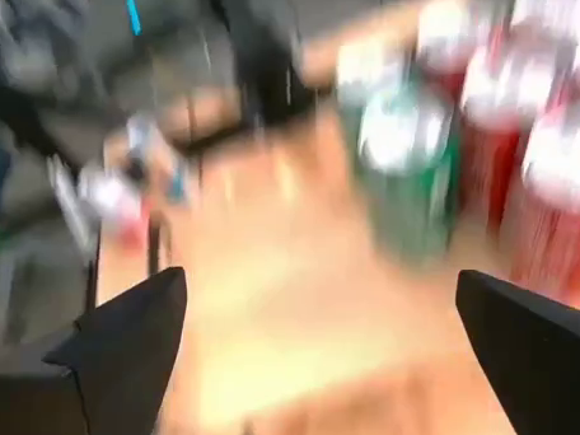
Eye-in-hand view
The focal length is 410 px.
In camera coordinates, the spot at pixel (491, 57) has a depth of 26.5 centimetres.
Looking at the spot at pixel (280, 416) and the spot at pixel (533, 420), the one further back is the spot at pixel (280, 416).
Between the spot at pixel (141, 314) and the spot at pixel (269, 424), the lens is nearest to the spot at pixel (141, 314).
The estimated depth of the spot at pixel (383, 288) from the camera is 32.6 centimetres.
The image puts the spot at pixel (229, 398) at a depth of 30.6 centimetres.
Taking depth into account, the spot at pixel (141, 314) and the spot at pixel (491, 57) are 27.4 centimetres apart.
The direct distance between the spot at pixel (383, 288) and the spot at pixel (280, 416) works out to 12.3 centimetres.
